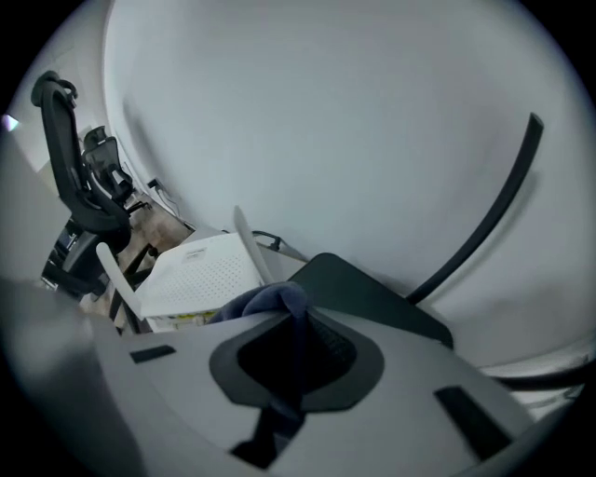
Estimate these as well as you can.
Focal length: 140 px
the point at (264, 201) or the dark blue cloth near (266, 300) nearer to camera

The dark blue cloth near (266, 300)

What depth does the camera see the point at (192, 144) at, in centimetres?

20.1 centimetres

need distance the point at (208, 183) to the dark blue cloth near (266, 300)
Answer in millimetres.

308 millimetres

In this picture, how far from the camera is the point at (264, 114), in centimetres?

11.6 centimetres

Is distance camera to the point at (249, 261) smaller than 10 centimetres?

No

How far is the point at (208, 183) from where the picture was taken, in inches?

10.9 inches

